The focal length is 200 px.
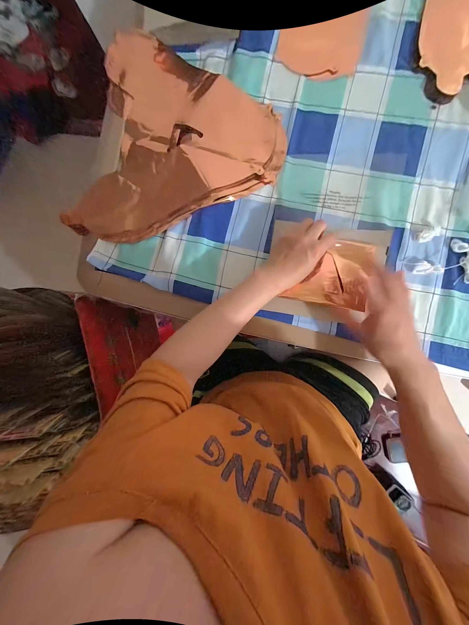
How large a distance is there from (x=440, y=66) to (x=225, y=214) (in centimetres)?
42.0

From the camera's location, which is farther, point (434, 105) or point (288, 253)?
point (434, 105)

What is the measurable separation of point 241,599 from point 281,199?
457mm

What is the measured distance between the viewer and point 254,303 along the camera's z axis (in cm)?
30.5

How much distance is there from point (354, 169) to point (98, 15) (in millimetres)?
1103

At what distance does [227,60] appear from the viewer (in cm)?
37.2

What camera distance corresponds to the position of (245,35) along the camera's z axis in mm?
370

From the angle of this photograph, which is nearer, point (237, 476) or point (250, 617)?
point (250, 617)

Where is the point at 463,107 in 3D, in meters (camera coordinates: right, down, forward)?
(0.381, -0.341, 0.332)

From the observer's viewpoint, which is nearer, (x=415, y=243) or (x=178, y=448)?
(x=178, y=448)

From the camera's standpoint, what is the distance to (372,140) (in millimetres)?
346

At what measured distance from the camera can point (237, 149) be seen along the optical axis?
348 mm

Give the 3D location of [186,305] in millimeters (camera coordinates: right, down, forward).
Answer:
(-85, -12, 358)

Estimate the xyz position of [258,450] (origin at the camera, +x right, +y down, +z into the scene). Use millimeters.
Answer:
(30, 168, 244)

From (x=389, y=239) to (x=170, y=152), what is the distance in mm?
419

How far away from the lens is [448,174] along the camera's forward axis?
33.3cm

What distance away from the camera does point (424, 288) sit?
1.091 feet

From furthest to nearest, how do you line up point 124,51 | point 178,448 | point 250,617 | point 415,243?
1. point 124,51
2. point 415,243
3. point 178,448
4. point 250,617

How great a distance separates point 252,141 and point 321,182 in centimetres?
14.0

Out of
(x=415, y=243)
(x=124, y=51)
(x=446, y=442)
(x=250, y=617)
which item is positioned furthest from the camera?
(x=124, y=51)

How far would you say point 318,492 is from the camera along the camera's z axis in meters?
0.201

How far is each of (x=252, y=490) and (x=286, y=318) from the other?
0.775 ft

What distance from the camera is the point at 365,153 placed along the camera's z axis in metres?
0.347
